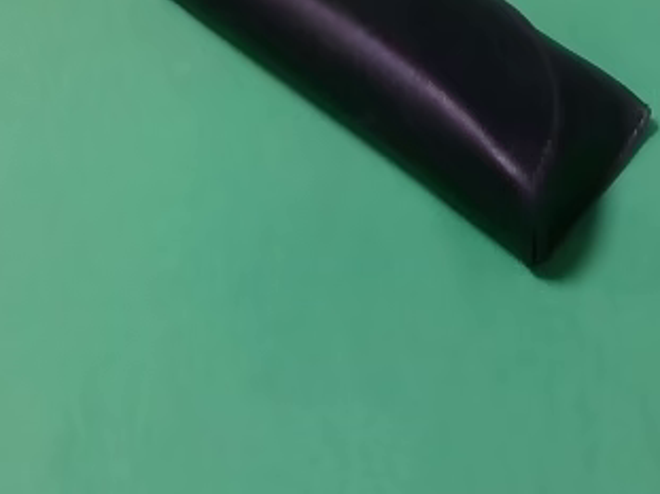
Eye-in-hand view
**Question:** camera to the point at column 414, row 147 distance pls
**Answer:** Approximately 378 mm.

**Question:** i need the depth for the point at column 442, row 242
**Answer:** Approximately 388 mm.

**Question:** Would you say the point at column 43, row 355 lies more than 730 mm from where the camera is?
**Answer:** No.

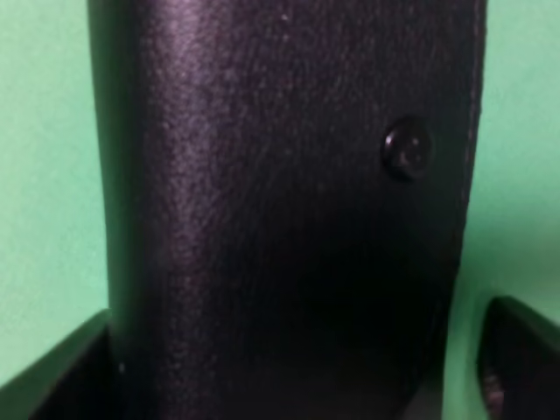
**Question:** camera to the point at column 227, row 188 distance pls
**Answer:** Approximately 72 mm.

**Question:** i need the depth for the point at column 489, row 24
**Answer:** Approximately 115 mm.

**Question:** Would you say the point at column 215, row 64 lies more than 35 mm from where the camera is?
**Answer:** Yes.

